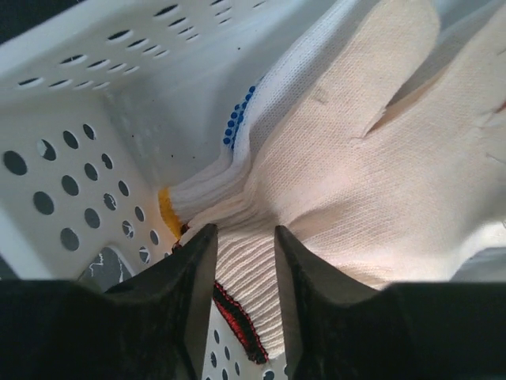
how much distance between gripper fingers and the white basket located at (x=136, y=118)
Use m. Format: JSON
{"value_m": 0.079}
